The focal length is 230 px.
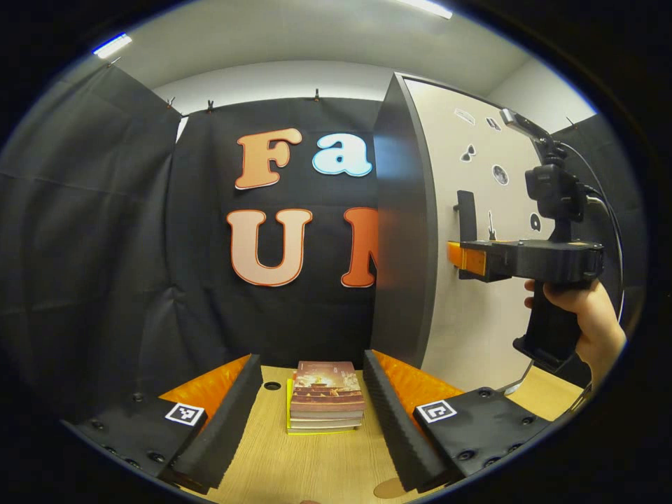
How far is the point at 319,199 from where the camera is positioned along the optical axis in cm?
79.2

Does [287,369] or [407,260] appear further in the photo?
[287,369]

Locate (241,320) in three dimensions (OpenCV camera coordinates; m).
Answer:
(-0.363, 0.304, 0.776)

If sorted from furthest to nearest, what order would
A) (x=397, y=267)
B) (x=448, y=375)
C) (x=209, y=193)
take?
(x=209, y=193) → (x=397, y=267) → (x=448, y=375)

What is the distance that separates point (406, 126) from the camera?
35.8cm

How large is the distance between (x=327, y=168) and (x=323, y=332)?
2.293ft

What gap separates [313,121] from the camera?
83.0 centimetres

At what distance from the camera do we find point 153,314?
1.882 feet

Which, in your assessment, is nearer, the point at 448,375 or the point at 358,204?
the point at 448,375

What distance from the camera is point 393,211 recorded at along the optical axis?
0.500m

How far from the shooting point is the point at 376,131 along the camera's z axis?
61.4 cm

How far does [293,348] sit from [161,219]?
2.536 ft

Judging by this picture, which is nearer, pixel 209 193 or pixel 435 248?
pixel 435 248

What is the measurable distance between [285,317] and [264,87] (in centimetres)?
127.8

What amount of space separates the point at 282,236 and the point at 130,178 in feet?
2.115

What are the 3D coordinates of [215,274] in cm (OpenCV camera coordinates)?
(-46.6, 10.1, 77.9)

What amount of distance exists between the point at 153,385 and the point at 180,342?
24.8 cm

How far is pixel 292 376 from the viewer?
668mm

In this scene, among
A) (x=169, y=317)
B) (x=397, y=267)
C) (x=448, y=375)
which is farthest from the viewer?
(x=169, y=317)

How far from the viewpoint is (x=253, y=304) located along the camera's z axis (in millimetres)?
776

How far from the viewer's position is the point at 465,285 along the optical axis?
308 millimetres

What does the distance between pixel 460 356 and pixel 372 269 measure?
484mm

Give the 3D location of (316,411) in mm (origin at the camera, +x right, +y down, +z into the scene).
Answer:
(-30, 406, 380)
